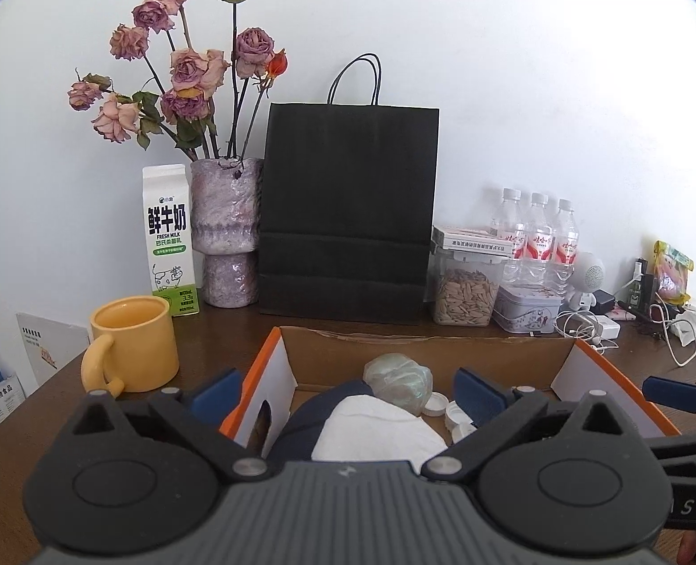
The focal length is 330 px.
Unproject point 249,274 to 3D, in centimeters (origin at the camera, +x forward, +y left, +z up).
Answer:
(53.3, 16.2, 1.3)

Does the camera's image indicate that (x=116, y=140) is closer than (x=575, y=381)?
No

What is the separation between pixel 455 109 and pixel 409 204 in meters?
0.24

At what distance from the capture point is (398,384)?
0.27 meters

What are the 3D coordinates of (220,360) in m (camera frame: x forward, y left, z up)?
(0.374, 0.154, -0.093)

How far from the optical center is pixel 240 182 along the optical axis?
467 mm

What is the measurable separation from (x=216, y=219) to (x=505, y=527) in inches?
19.73

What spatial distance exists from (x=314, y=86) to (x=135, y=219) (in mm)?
456

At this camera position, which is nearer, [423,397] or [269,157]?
[423,397]

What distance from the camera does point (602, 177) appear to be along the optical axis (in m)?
0.53

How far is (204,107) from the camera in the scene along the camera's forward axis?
376mm

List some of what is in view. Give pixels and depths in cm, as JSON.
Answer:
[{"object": "white cloth", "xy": [377, 429], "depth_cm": 17.5}, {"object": "black paper bag", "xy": [348, 209], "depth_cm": 47.5}, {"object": "pale green wrapped ball", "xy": [397, 383], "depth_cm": 26.6}, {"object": "yellow mug", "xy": [132, 347], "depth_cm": 27.4}, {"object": "milk carton", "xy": [170, 240], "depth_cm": 44.2}, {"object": "dark blue cloth", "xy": [315, 418], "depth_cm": 20.7}]

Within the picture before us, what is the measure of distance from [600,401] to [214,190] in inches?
19.81

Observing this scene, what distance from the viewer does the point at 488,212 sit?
57.3cm

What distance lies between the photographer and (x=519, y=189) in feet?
1.82

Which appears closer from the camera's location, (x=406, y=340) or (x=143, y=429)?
(x=143, y=429)

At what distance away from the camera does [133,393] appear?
0.935 feet

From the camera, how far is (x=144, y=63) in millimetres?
494
